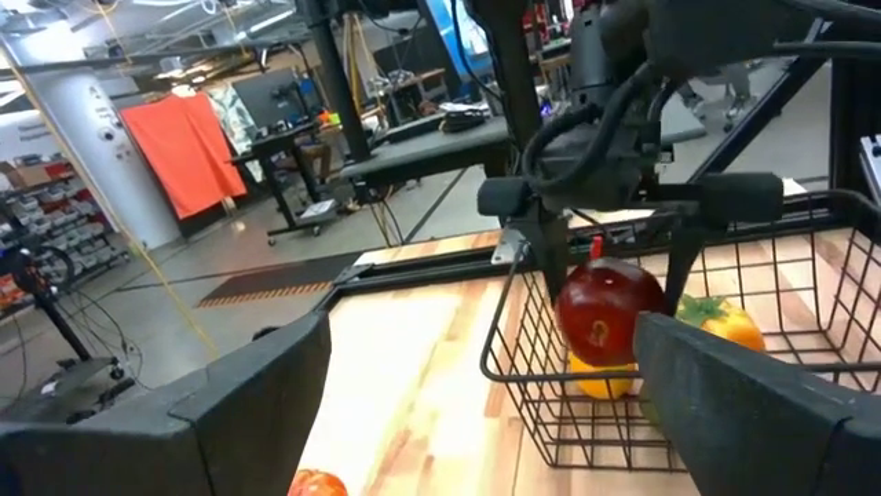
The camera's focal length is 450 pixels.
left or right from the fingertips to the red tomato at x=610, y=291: Right.
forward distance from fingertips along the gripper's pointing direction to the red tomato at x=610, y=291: 176 mm.
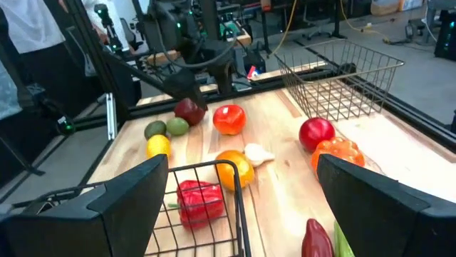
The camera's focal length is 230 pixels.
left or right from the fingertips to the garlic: Right.
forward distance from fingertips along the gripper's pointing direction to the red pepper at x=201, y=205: 179 mm.
